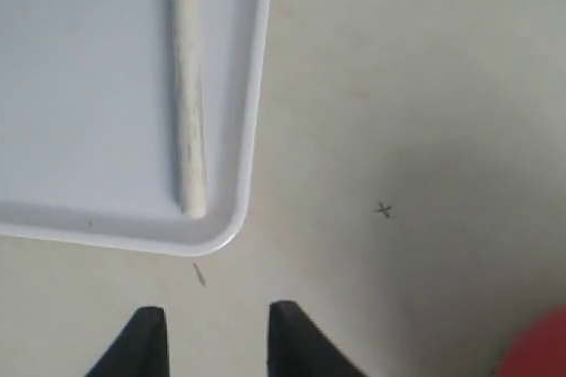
fingertip distance (the white tray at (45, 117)) = 9.5 inches
the drumstick at (198, 175) distance (gripper tips) = 7.8 inches
